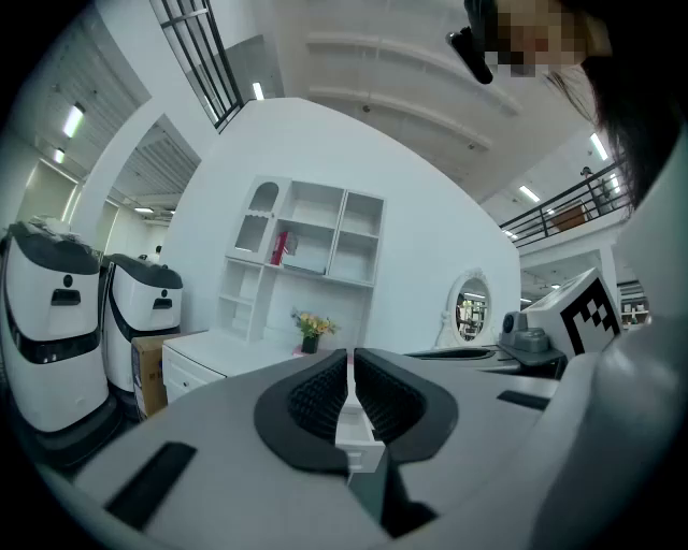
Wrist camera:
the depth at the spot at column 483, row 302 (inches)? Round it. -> 52
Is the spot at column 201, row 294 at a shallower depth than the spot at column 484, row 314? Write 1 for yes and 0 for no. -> 1
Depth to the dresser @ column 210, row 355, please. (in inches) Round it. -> 23
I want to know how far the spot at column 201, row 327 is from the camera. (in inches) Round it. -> 41
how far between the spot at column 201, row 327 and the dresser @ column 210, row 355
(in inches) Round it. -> 28
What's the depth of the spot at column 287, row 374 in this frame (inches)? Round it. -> 3
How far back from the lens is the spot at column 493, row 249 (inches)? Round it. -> 57
